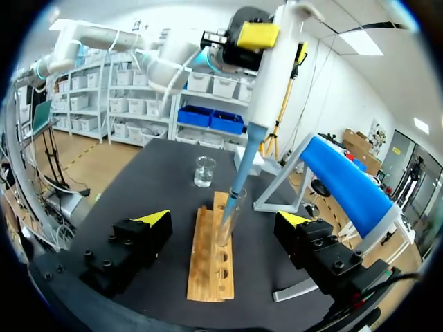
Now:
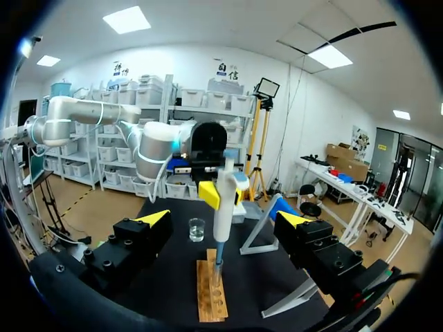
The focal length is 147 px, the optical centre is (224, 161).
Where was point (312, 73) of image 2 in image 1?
[340, 55]
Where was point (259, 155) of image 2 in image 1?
[276, 122]
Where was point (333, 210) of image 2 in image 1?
hidden
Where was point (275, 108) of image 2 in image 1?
[299, 77]
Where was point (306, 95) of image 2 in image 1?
[332, 74]
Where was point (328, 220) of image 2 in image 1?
[334, 206]
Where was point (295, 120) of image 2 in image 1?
[317, 96]
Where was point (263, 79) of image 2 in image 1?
hidden
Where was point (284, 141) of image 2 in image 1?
[303, 114]
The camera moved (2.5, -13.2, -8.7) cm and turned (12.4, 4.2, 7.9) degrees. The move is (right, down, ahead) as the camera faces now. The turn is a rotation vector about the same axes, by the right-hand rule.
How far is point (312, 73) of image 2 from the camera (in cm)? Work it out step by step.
Match in image 1: (340, 55)
Lens distortion: too large to triangulate
Depth by eye ≈ 227.3 cm
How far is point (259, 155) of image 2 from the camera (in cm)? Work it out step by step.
Match in image 1: (276, 122)
Lens distortion: small
With the camera's turn undone = (276, 122) rotated by (-12.4, -4.2, -7.9) degrees = (259, 149)
Parallax in y = 149 - 155 = -6 px, too small to triangulate
Depth by eye ≈ 213.6 cm
